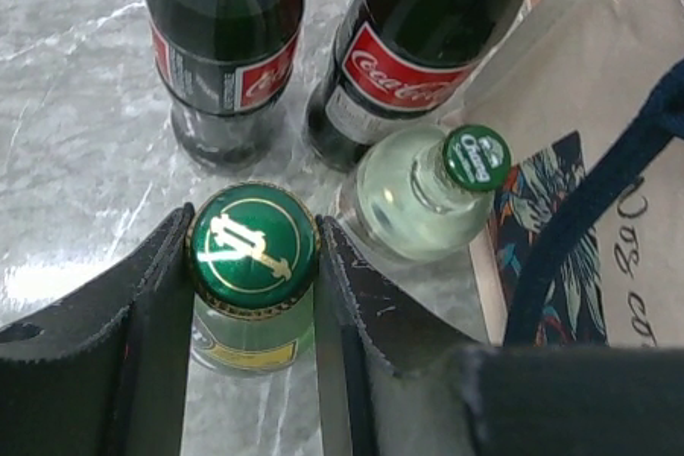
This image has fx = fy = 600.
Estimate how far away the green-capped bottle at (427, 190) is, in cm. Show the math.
Real size: about 6.0 cm
Endpoints: (380, 143), (473, 236)
Size in the image = sqrt((473 - 380)^2 + (236 - 143)^2) = 132 px
Distance = focal length * real size / size in the image = 600 * 6.0 / 132 = 27.3 cm
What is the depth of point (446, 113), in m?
0.412
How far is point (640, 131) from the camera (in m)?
0.164
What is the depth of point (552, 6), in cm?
23.8
